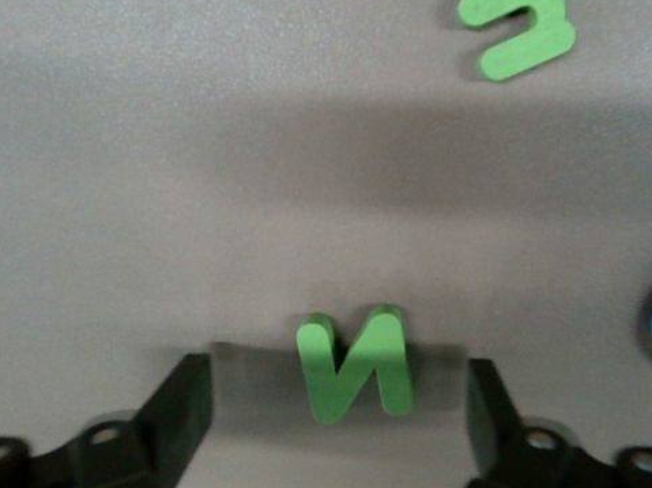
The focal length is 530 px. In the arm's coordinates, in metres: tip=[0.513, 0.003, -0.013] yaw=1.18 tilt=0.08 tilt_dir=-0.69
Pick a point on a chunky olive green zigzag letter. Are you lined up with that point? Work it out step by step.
Chunky olive green zigzag letter: at (377, 350)
Spot straight below the gripper: (338, 391)
Offset right in the picture ≈ 0.012 m
Offset up in the picture ≈ 0.020 m
Picture right, in the arm's axes = (cos(yaw), sin(yaw)) = (cos(1.18), sin(1.18)) = (0.381, 0.925)
Picture up, in the arm's axes = (-sin(yaw), cos(yaw)) = (-0.925, 0.381)
Move = offset right · picture right + offset up · picture up = 0.012 · (0.381, 0.925) + 0.020 · (-0.925, 0.381) = (-0.014, 0.019) m
Target = tip + move = (0.513, 0.003) + (-0.014, 0.019) = (0.499, 0.022) m
Length of the move = √((-0.014)² + 0.019²) = 0.024 m
Lined up (within 0.02 m)? 0.024 ≥ 0.02, so no
